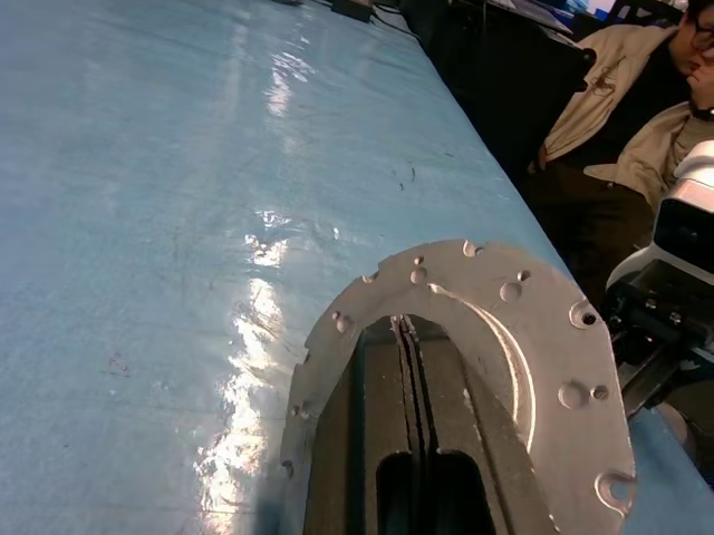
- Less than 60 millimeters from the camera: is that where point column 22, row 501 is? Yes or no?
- No.
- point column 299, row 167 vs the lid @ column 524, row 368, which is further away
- Point column 299, row 167.
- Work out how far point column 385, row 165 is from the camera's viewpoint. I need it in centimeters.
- 34.8 centimeters.
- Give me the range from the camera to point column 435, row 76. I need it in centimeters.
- 58.8 centimeters.
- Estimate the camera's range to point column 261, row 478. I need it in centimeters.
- 15.4 centimeters.
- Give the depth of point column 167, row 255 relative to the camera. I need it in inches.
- 8.4 inches.
